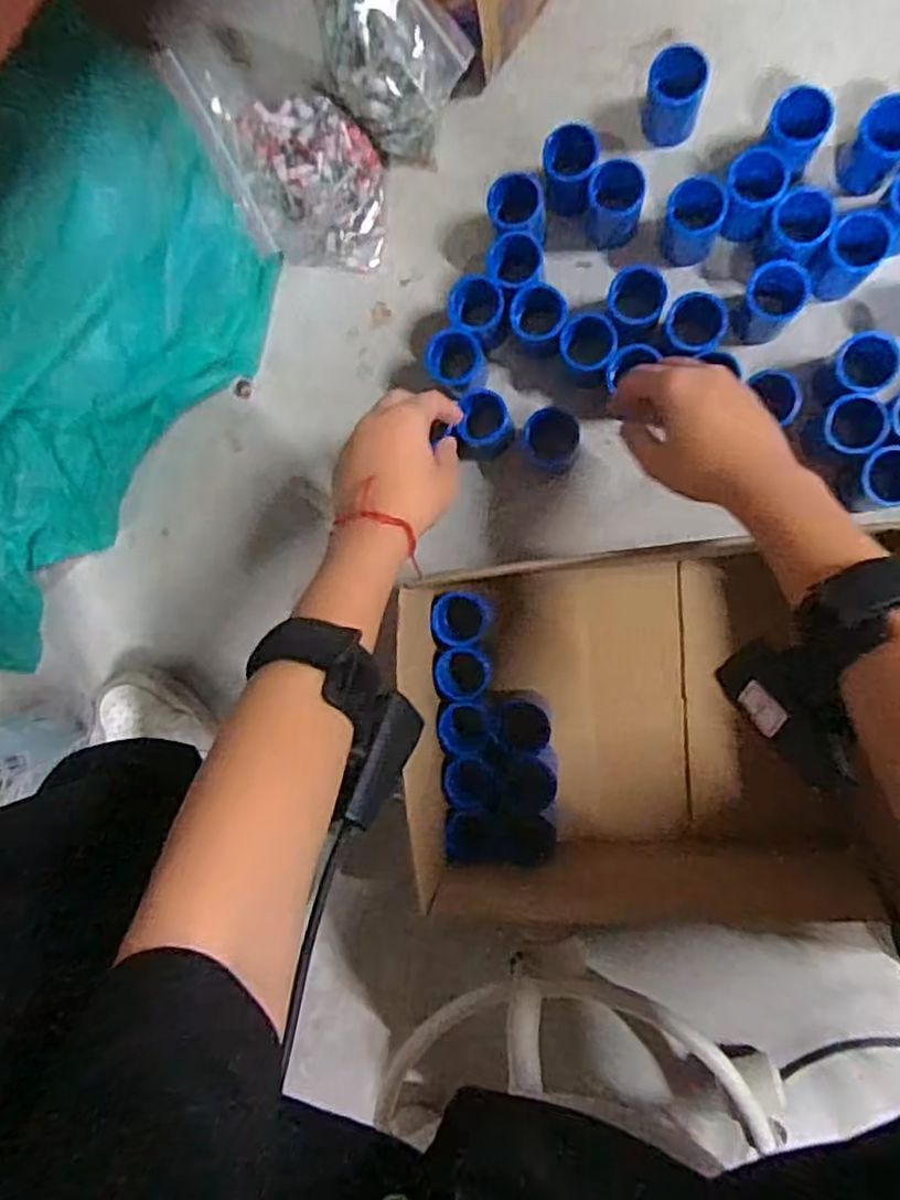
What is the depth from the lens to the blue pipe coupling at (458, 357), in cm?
55.3
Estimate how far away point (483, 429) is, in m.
0.534
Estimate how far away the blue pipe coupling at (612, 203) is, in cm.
52.1
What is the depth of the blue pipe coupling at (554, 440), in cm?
54.8
